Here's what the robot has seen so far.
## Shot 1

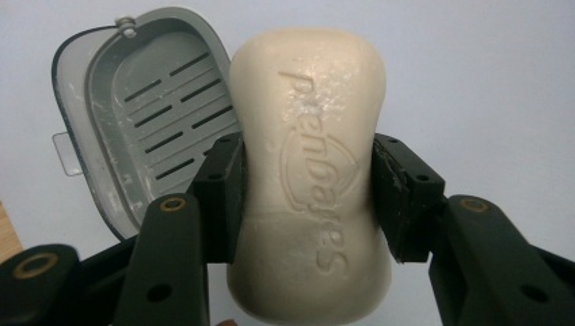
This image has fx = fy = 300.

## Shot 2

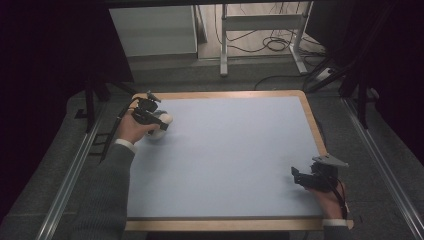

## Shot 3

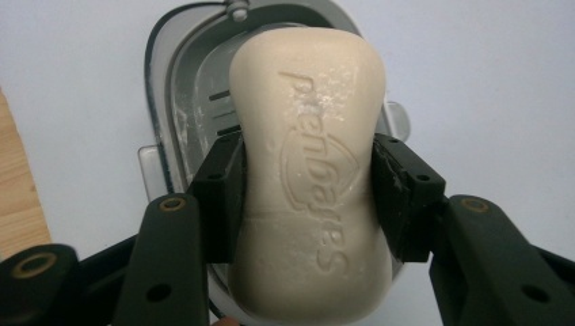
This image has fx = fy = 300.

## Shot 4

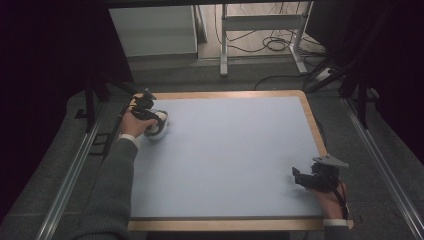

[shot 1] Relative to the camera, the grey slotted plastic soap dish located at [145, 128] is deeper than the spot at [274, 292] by 78 mm.
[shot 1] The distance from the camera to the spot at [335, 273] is 87 mm.
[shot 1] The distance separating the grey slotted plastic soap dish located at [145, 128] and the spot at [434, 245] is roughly 152 mm.
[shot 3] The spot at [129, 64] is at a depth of 152 mm.
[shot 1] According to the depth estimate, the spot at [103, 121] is 159 mm from the camera.
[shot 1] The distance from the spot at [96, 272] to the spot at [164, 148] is 104 mm.
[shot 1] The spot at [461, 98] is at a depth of 211 mm.
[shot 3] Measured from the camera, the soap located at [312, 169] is 75 mm away.
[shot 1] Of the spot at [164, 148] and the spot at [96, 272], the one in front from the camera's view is the spot at [96, 272].
